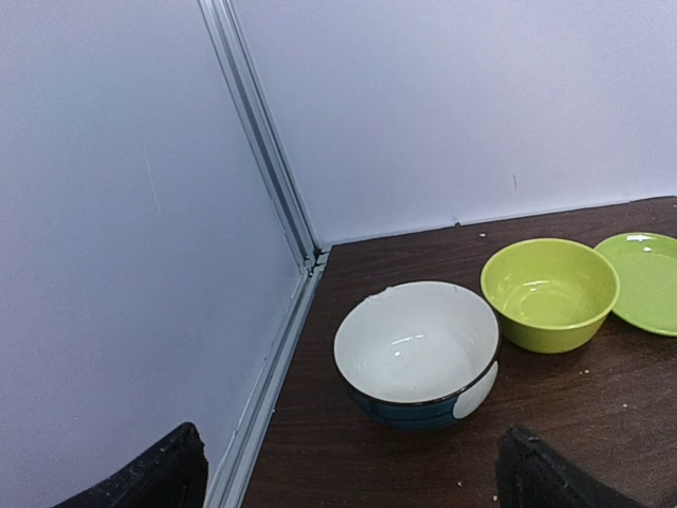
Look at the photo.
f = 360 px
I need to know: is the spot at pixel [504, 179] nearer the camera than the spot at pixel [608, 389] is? no
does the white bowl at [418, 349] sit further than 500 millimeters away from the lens no
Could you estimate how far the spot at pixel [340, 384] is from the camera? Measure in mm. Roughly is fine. 289 millimeters
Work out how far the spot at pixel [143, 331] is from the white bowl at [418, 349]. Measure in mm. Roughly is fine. 213 millimeters
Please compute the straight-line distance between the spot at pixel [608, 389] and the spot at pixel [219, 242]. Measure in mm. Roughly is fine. 374 millimeters
